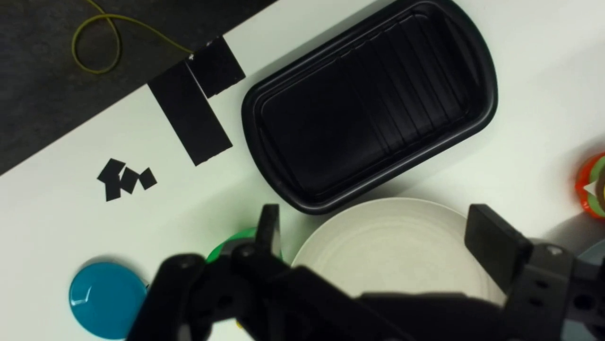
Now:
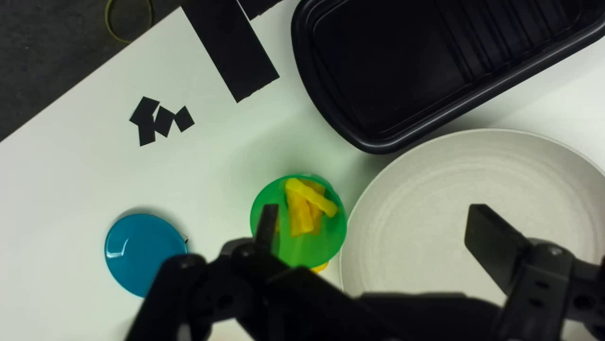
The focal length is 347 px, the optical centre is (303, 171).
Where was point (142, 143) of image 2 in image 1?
[108, 198]
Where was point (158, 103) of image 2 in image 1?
[124, 164]
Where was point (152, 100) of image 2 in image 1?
[119, 162]
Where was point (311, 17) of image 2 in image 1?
[258, 101]
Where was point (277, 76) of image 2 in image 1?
[230, 145]
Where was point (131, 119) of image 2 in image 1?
[99, 177]
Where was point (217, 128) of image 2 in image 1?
[177, 187]
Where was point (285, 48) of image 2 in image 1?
[237, 123]
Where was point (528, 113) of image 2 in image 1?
[434, 181]
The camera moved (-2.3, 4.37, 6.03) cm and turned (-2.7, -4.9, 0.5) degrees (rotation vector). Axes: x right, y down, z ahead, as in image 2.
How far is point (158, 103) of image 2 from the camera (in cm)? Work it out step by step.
Same point in image 1: (124, 164)
Lens distortion: small
Corrected for the turn = (124, 164) rotated by (2.7, 4.9, -0.5) degrees = (160, 150)
Disparity in y = 150 - 103 = 47 px
Pixels from centre = 150 - 171 = -21 px
Depth = (focal length * move down - pixels from centre * move ahead) / disparity = (347 * 4.37 - (-21) * 6.03) / 47 = (1516.39 - (-126.63)) / 47 = 1643.02 / 47 = 35.0 cm
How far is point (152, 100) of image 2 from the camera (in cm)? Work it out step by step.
Same point in image 1: (119, 162)
Lens distortion: small
Corrected for the turn = (119, 162) rotated by (2.7, 4.9, -0.5) degrees = (155, 148)
Disparity in y = 148 - 100 = 48 px
Pixels from centre = 148 - 171 = -23 px
Depth = (focal length * move down - pixels from centre * move ahead) / disparity = (347 * 4.37 - (-23) * 6.03) / 48 = (1516.39 - (-138.69)) / 48 = 1655.08 / 48 = 34.5 cm
